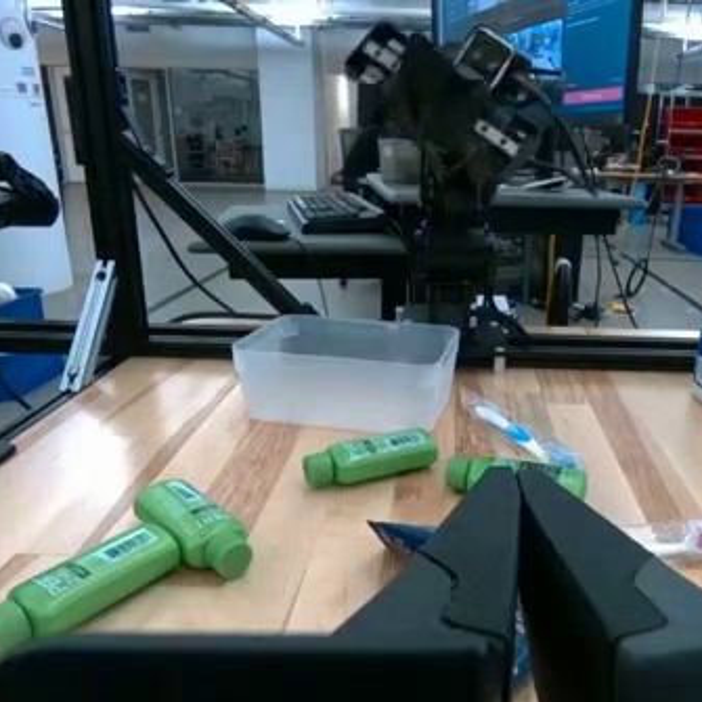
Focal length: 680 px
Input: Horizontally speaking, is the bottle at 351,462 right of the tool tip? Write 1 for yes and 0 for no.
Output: 0
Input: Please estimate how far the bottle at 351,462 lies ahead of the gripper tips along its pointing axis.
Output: Only counting the approach direction, the bottle at 351,462 is forward of the fingertip plane by 33.7 cm.
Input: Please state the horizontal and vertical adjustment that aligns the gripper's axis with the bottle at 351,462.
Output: To center the bottle at 351,462 on the tool axis, the gripper moves 8.2 cm to the left and 16.9 cm down.
